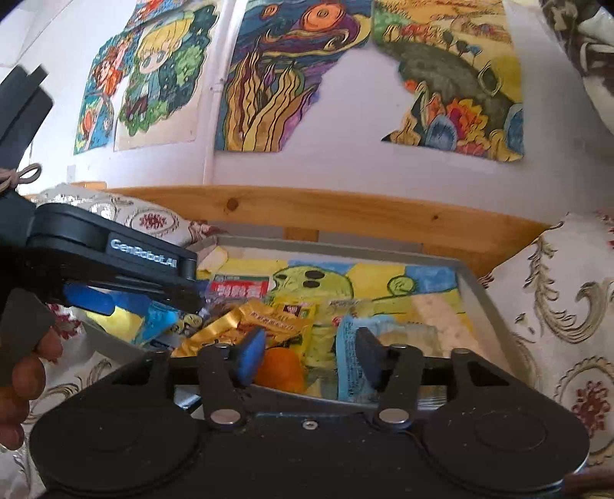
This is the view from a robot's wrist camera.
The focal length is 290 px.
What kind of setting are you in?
Indoors, in a room with sofas
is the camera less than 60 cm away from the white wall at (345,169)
yes
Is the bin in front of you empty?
No, it has items in it.
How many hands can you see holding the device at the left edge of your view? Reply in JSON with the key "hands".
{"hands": 1}
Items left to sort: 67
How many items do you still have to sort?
67 items
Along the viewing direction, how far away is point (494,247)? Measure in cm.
Looks like 31.9 cm.
